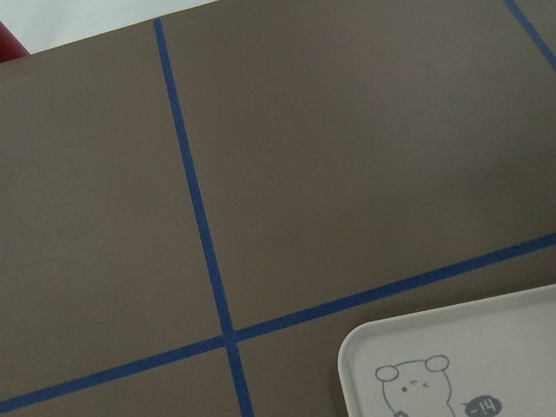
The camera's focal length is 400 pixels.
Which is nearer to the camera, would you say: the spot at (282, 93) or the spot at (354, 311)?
spot at (354, 311)
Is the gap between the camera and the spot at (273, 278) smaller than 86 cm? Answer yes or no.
yes
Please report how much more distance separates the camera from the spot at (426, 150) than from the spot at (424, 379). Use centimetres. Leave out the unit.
7.5
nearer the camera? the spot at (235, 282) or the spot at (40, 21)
spot at (235, 282)
